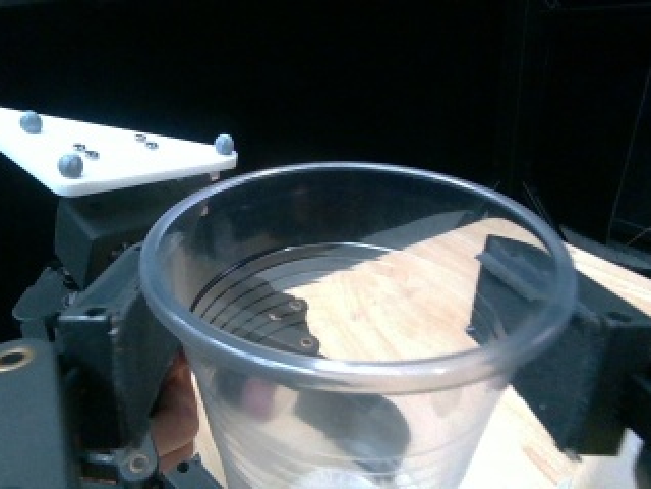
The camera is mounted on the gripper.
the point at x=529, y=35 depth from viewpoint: 116.2 cm
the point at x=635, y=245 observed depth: 134.5 cm
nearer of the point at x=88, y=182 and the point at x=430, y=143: the point at x=88, y=182
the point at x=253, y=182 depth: 10.7 cm
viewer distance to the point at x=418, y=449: 6.8 cm
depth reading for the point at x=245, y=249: 11.3 cm
